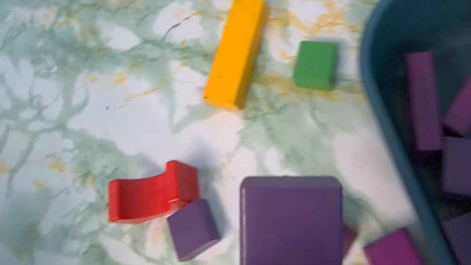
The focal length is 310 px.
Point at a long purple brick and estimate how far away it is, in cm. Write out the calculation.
Location: (419, 62)
Endpoints: (418, 53), (430, 152)
Apparent size = √((430 - 418)² + (152 - 53)²) = 100 px
Actual size ≈ 5.9 cm
Depth = focal length · actual size / apparent size = 310 · 5.9 / 100 = 18.3 cm
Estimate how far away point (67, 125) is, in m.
0.297
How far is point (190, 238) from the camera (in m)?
0.216
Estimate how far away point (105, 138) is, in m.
0.280
